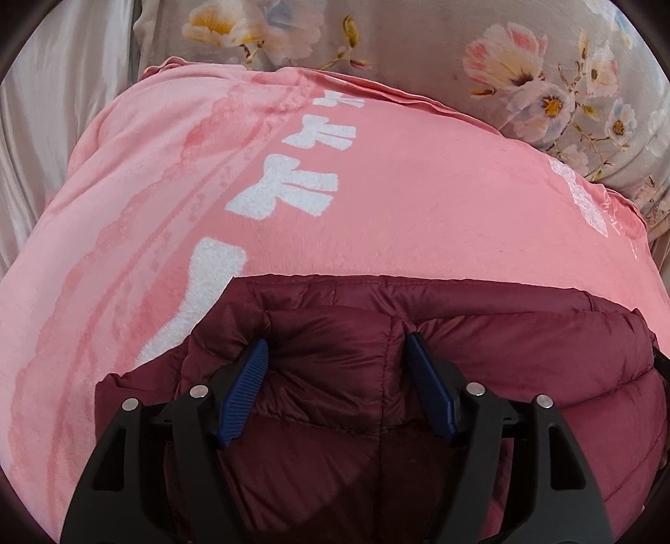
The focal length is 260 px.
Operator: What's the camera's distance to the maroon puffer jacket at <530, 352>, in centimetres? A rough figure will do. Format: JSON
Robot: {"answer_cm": 11}
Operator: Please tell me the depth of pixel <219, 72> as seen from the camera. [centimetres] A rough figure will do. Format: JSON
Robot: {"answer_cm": 33}
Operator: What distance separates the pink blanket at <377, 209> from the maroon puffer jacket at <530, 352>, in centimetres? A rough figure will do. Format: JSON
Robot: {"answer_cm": 18}
